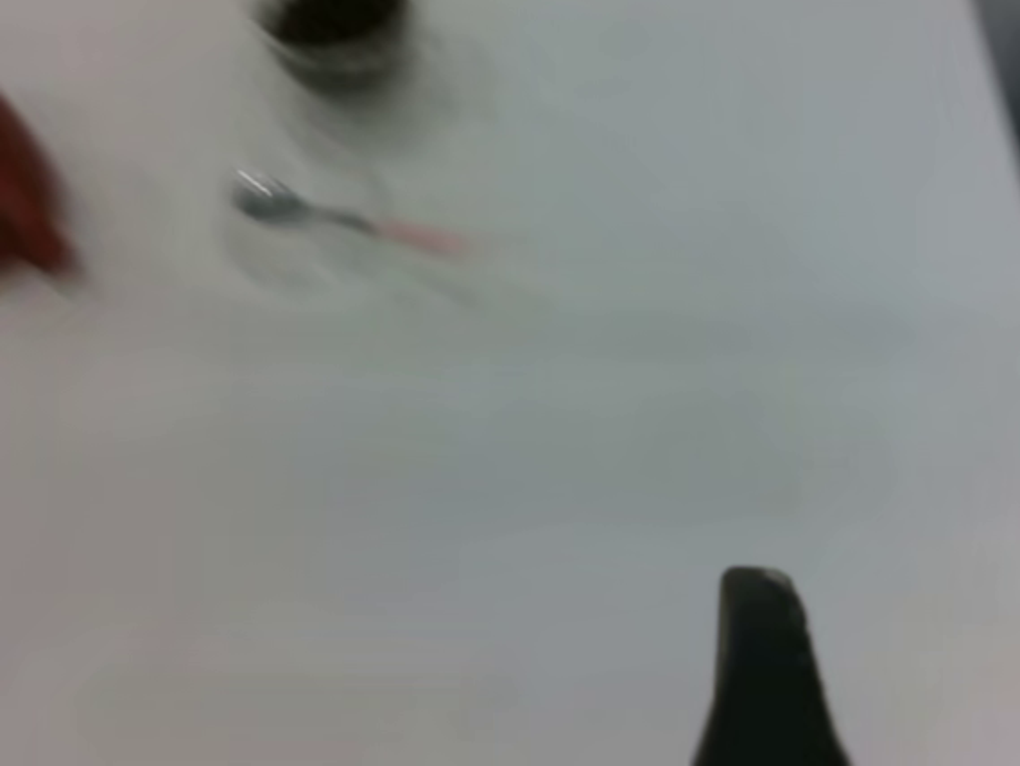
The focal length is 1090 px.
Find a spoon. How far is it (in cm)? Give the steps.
Location: (264, 200)
Endpoints: (232, 189), (448, 256)
Apparent size = √((448 - 232)² + (256 - 189)²) = 226 px
Physical size ≈ 12.2 cm
Depth = focal length · physical size / apparent size = 1090 · 12.2 / 226 = 58.8 cm
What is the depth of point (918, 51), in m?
0.63
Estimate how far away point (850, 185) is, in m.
0.58
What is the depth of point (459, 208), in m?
0.57
